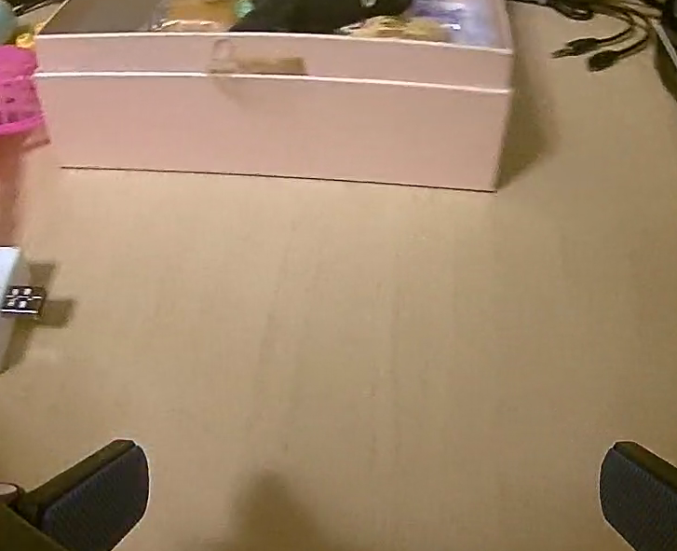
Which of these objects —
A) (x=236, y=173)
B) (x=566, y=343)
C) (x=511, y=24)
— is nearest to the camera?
(x=566, y=343)

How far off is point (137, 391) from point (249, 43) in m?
0.140

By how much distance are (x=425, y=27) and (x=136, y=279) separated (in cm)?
18.5

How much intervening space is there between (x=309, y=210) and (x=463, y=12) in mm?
200

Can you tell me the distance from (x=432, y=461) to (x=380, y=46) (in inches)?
6.16

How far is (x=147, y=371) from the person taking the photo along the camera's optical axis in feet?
0.774

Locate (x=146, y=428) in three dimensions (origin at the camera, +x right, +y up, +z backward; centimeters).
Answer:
(-6.4, -5.1, -21.9)

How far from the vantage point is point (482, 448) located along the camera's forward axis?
0.707 feet

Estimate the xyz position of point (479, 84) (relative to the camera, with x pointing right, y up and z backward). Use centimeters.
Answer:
(5.6, 7.7, -26.6)

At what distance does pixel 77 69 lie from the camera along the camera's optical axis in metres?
0.274

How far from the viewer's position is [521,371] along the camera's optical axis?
0.237 metres

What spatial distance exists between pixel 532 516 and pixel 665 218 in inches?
6.64

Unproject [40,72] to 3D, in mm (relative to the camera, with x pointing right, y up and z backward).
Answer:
(-132, 91, -276)

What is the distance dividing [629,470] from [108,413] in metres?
0.174

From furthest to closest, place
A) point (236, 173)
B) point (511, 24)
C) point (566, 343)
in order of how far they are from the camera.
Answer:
1. point (511, 24)
2. point (236, 173)
3. point (566, 343)

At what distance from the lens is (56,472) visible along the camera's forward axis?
207 millimetres

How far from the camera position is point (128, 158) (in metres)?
0.307

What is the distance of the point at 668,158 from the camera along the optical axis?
1.075ft

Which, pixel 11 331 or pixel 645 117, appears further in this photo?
pixel 645 117

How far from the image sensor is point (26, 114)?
12.68 inches

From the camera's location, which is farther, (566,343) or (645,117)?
(645,117)

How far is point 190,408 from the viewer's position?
22.5cm

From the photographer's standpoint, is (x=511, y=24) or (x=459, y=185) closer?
(x=459, y=185)
